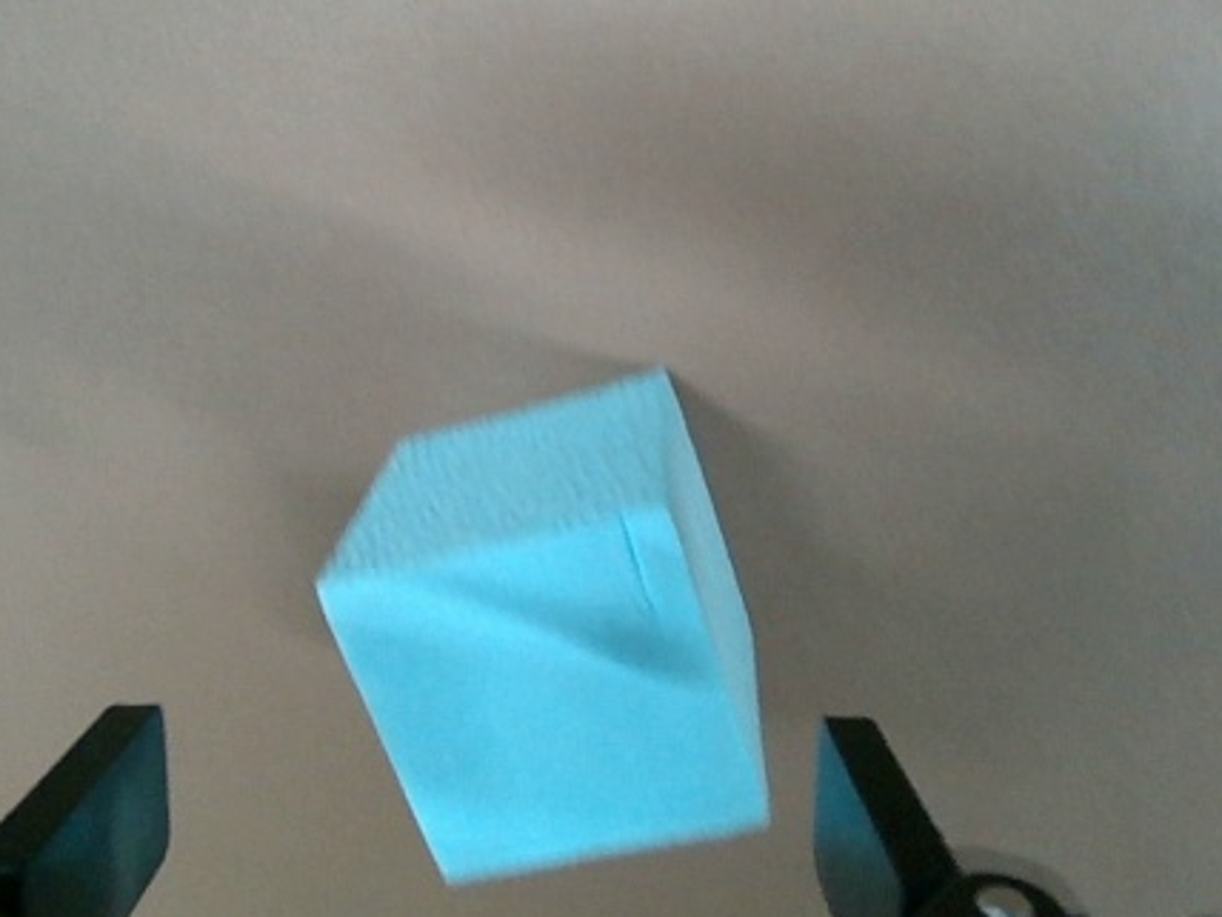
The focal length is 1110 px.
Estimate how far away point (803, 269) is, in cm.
21.4
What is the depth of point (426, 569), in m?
0.172
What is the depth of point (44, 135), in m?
0.218
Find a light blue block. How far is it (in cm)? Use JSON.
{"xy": [532, 604], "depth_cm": 17.2}
